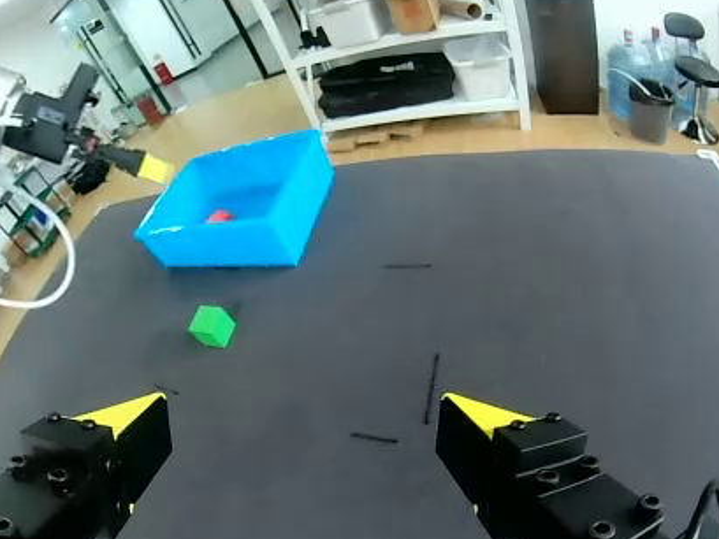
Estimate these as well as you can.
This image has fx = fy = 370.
Q1. camera to pixel (312, 44) distance pls
Options: 1.2 feet | 3.3 feet | 5.4 feet | 2.0 feet
A1. 5.4 feet

Q2. is pixel (129, 57) closer than 20 feet to the camera
Options: Yes | No
A2. Yes

Q3. Could you work out the distance between pixel (129, 57) and pixel (129, 25)?
Options: 0.9 feet | 1.4 feet
A3. 1.4 feet

Q4. does pixel (255, 236) sit further than 2.3 feet away from the lens
Options: Yes | No
A4. No

Q5. Say which is more distant from the camera: pixel (262, 474) or pixel (129, 25).
Options: pixel (129, 25) | pixel (262, 474)
A5. pixel (129, 25)

Q6. Quick one: depth of pixel (120, 100)?
Options: 11.3 feet | 6.4 feet
A6. 11.3 feet

